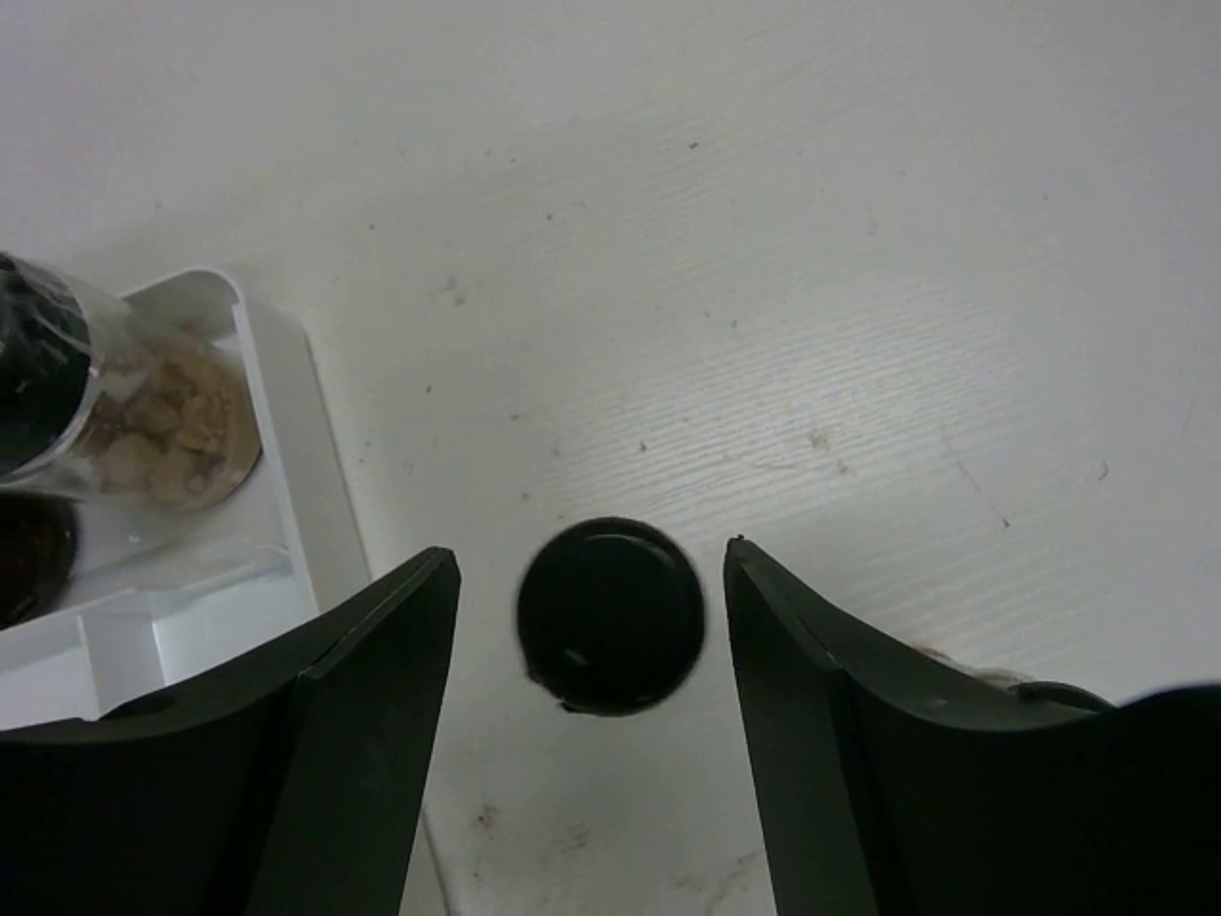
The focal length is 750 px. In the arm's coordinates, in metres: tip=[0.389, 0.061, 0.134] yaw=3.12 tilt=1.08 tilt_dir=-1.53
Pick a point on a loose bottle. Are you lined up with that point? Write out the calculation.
Loose bottle: pixel (611, 613)
Where the gripper would land, going straight down: (589, 562)
Gap right in the picture: about 0.004 m
Gap up in the picture: about -0.010 m
Picture right, in the arm's axes = (cos(yaw), sin(yaw)) = (cos(3.12), sin(3.12)) = (-1.000, 0.022)
Picture up, in the arm's axes = (-sin(yaw), cos(yaw)) = (-0.022, -1.000)
Move = gap right * picture right + gap up * picture up = 0.004 * (-1.000, 0.022) + (-0.010) * (-0.022, -1.000) = (-0.004, 0.010) m
Target = tip + move = (0.389, 0.061) + (-0.004, 0.010) = (0.385, 0.071) m
Length of the move = sqrt((-0.004)^2 + 0.010^2) = 0.011 m
Lined up (within 0.02 m)? 0.011 < 0.02, so yes
